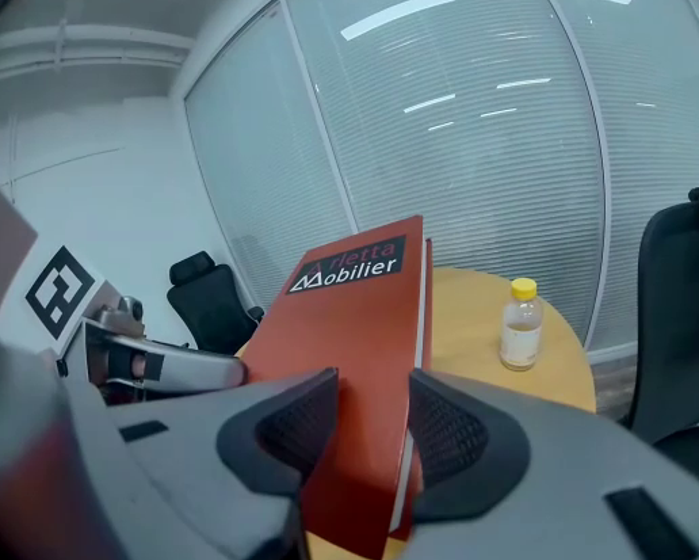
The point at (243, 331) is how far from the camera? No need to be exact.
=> approx. 146 cm
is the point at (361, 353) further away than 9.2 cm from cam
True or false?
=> true
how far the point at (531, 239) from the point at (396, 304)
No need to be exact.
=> approx. 87 cm
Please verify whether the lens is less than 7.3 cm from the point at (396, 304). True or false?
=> false
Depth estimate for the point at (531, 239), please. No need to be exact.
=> approx. 62 cm
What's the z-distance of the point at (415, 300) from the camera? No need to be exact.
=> approx. 13 cm
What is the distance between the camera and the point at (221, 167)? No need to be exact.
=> approx. 114 cm
